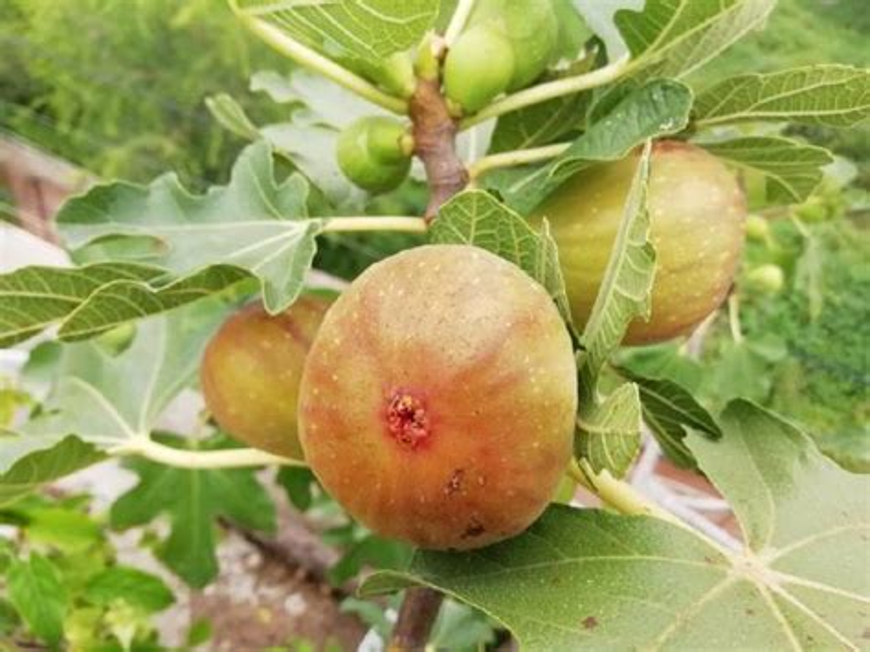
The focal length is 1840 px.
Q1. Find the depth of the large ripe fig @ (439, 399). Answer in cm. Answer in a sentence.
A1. The z-distance from the camera to the large ripe fig @ (439, 399) is 31.9 cm.

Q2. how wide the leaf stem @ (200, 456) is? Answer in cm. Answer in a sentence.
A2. The true width of the leaf stem @ (200, 456) is 0.4 cm.

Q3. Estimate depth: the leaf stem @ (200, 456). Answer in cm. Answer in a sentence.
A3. The leaf stem @ (200, 456) appears at a camera distance of 43.4 cm.

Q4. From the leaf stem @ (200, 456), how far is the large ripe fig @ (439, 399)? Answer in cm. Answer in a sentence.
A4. The leaf stem @ (200, 456) and the large ripe fig @ (439, 399) sit about 12.9 cm from each other.

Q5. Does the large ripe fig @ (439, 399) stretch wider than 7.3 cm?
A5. No.

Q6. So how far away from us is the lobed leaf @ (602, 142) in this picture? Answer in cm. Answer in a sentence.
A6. The lobed leaf @ (602, 142) appears at a camera distance of 37.1 cm.

